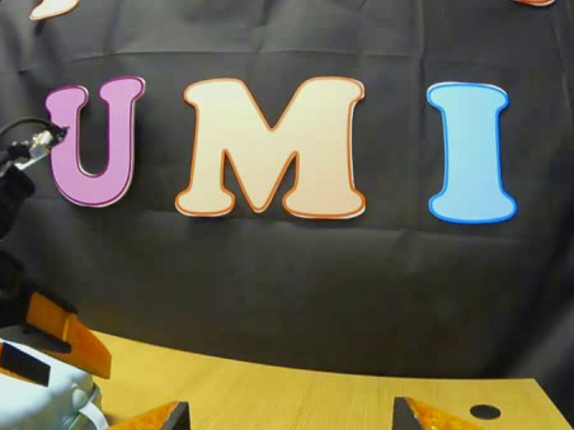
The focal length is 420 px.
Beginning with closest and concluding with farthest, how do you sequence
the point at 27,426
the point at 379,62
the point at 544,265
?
the point at 27,426, the point at 544,265, the point at 379,62

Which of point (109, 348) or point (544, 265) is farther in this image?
point (109, 348)

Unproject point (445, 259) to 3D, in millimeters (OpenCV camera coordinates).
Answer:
(291, 91, 702)

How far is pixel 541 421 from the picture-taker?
481 millimetres

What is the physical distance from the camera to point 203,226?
2.603 ft

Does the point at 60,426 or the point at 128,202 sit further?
the point at 128,202

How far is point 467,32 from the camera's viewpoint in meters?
0.73

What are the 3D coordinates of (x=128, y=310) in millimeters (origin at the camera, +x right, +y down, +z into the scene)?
(-357, 240, 842)

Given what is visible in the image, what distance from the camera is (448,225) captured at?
2.305ft

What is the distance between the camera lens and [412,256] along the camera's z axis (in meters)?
0.71

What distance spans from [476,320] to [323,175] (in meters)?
0.43

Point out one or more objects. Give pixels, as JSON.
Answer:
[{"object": "suitcase", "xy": [4, 417]}]

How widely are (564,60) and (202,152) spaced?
821mm

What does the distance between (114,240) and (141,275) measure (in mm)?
107

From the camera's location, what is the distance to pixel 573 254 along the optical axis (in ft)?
2.19

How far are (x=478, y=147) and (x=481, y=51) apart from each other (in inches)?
9.94

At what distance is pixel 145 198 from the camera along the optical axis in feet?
2.68

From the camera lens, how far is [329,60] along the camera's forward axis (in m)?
0.79
